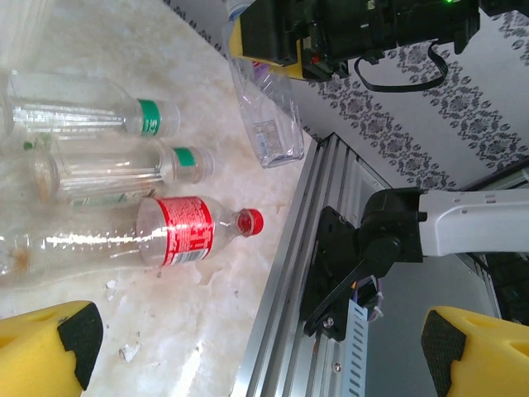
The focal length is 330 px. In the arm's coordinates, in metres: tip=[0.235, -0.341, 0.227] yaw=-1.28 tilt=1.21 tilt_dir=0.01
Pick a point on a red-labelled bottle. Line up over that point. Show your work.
Red-labelled bottle: at (178, 232)
Spot straight below the gripper: (81, 395)
Error right in the image ≈ 0.025 m
Error up in the image ≈ 0.114 m
Image right, in the arm's axes = (cos(yaw), sin(yaw)) = (cos(-1.28), sin(-1.28)) = (0.287, -0.958)
Image up, in the arm's axes = (-sin(yaw), cos(yaw)) = (0.958, 0.287)
Move = error right × image right + error up × image up = 0.025 × (0.287, -0.958) + 0.114 × (0.958, 0.287) = (0.116, 0.009) m
New position = tip + move = (0.235, -0.341) + (0.116, 0.009) = (0.351, -0.332) m
Distance to move = √(0.116² + 0.009²) = 0.116 m
Lined up before the move (within 0.02 m)? 0.116 ≥ 0.02, so no
